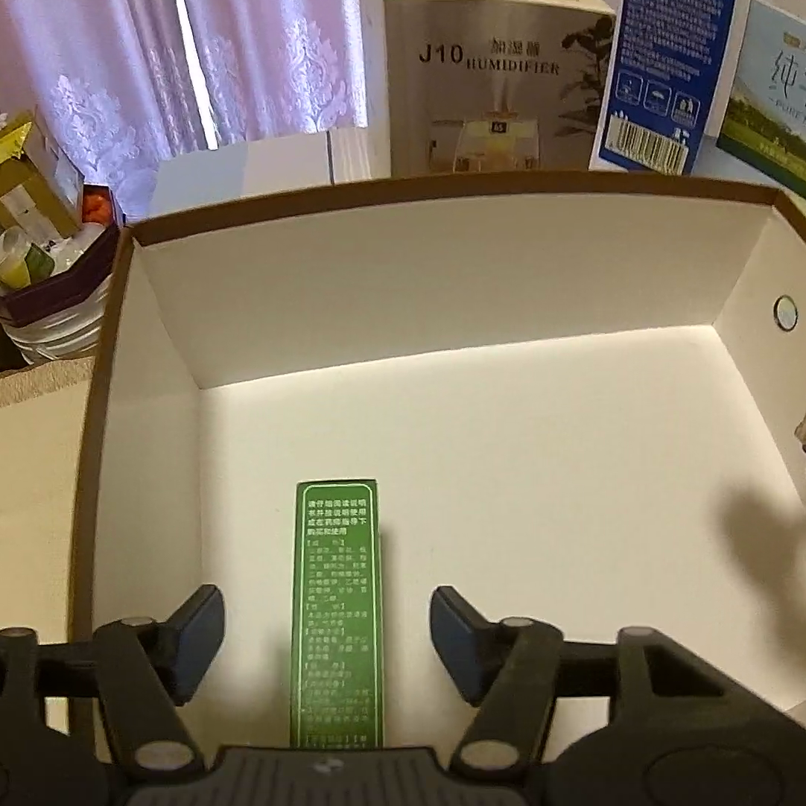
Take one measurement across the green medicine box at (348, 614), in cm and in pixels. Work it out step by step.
Real size ≈ 3.0 cm
Edges: (292, 614), (381, 614)
Apparent size = 381 - 292 = 89 px
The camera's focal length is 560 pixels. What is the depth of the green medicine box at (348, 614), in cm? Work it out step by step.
Depth = focal length * real size / apparent size = 560 * 3.0 / 89 = 18.9 cm
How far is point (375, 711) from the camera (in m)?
0.166
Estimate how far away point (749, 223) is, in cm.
22.2
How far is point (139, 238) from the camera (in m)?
0.214
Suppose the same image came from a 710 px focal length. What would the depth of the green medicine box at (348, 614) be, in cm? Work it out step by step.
Depth = focal length * real size / apparent size = 710 * 3.0 / 89 = 23.9 cm
